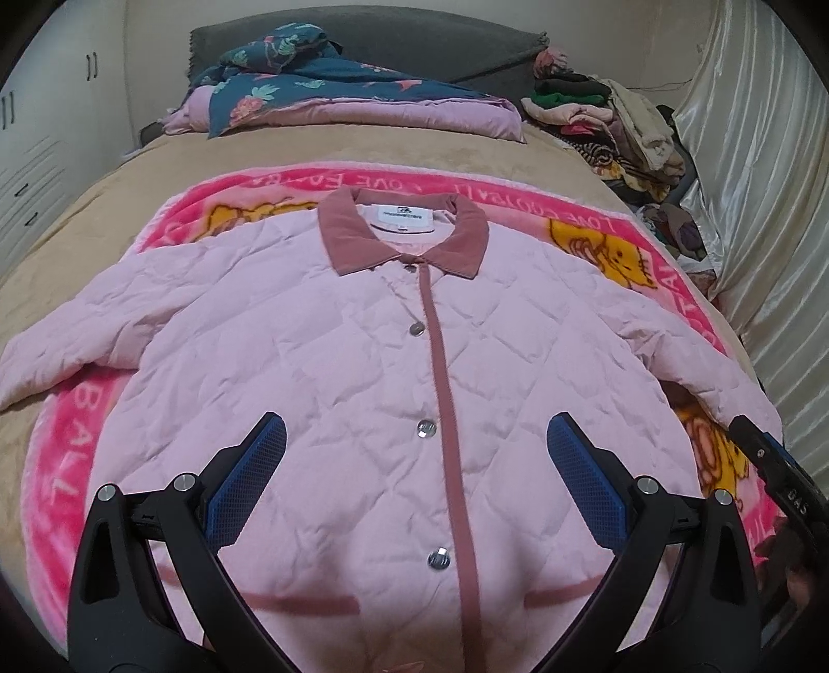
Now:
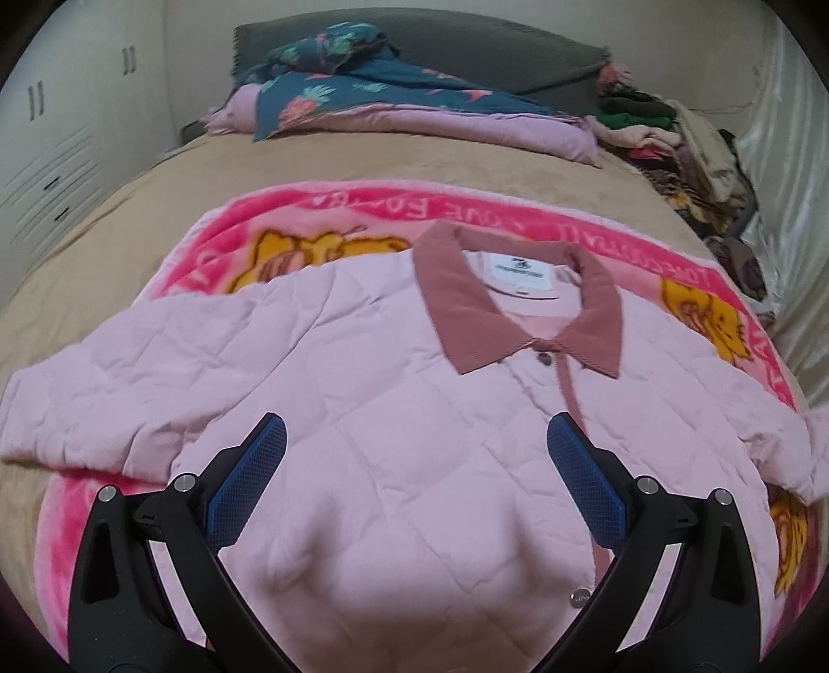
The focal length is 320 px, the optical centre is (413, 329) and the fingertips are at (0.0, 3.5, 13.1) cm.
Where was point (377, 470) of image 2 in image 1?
[277, 332]
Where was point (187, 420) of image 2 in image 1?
[158, 312]
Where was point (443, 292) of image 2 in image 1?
[335, 228]
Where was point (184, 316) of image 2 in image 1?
[158, 259]
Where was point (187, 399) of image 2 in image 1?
[159, 302]
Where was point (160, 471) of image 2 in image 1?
[137, 353]
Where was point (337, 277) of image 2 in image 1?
[264, 226]
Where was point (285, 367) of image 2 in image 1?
[225, 279]
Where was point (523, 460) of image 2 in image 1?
[379, 325]
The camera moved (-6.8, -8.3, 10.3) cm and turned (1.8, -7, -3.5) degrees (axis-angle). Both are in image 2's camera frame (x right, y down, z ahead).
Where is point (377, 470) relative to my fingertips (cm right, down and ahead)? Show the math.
Same point in image 1: (277, 332)
Lens distortion: too large to triangulate
Estimated depth ≈ 18.2 cm
Right of the camera ≈ -2.2 cm
Down from the camera ≈ 8.7 cm
From the fingertips = (right, down, depth) − fingertips = (-2.2, 8.7, 18.2) − (0.0, 3.5, 13.1) = (-2.2, 5.2, 5.1) cm
Between the fingers? no
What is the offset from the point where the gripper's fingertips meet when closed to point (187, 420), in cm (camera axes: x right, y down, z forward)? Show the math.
Same point in image 1: (158, 312)
Lens distortion: too large to triangulate
Estimated depth ≈ 17.4 cm
Right of the camera ≈ -15.6 cm
Down from the camera ≈ 6.3 cm
From the fingertips = (right, down, depth) − fingertips = (-15.6, 6.3, 17.4) − (0.0, 3.5, 13.1) = (-15.6, 2.8, 4.3) cm
Between the fingers? no
